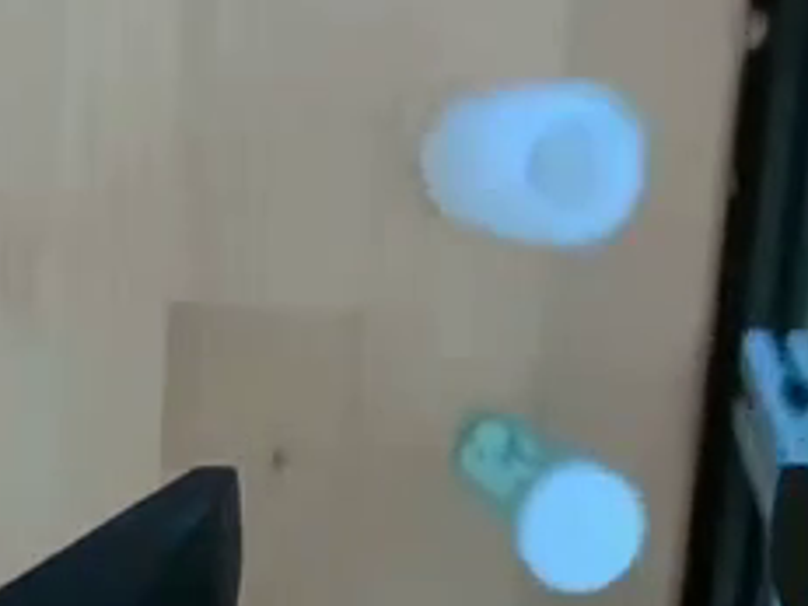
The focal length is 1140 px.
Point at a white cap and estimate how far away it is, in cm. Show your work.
Location: (582, 523)
Endpoints: (534, 573), (625, 481)
Size in the image = sqrt((625 - 534)**2 + (573 - 481)**2) = 129 px
Physical size ~ 2.7 cm
Distance = focal length * physical size / size in the image = 1140 * 2.7 / 129 = 23.9 cm
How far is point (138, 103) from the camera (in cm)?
26.3
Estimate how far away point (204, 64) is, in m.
0.265
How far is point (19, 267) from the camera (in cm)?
26.3
